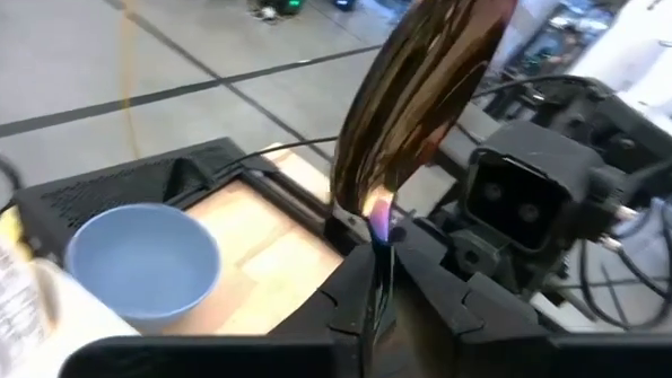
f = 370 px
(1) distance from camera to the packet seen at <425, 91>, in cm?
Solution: 9.7 cm
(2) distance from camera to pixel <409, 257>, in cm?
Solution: 9.3 cm
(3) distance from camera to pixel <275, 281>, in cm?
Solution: 53.8 cm
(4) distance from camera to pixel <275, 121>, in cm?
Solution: 258.7 cm
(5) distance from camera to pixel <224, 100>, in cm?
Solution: 247.0 cm
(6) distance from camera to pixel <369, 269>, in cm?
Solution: 8.5 cm
